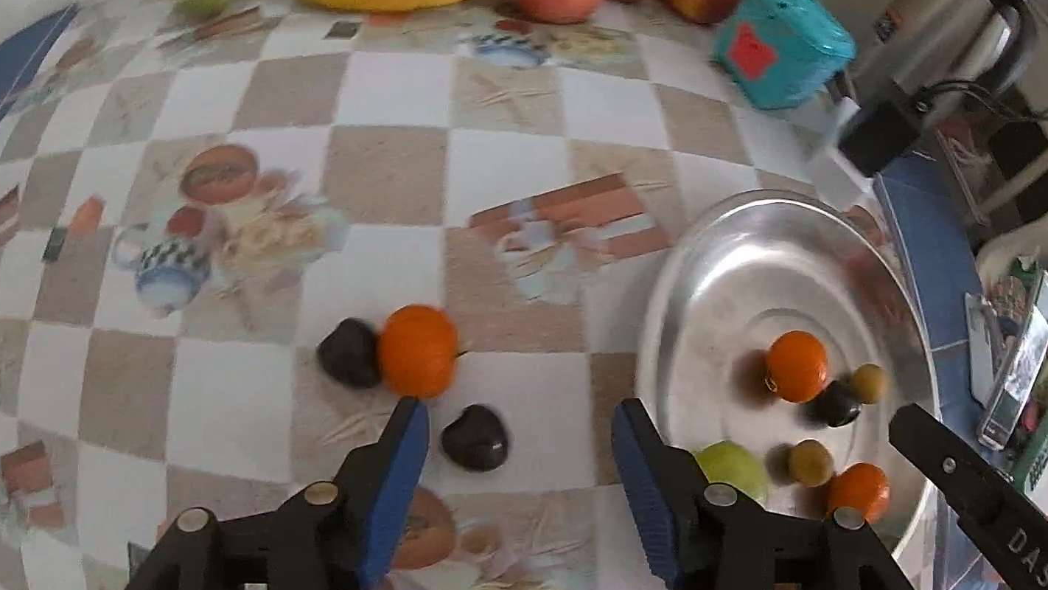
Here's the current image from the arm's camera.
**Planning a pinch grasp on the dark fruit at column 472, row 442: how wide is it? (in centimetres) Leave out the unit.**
2.5

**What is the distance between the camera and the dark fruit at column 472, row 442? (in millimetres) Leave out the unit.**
165

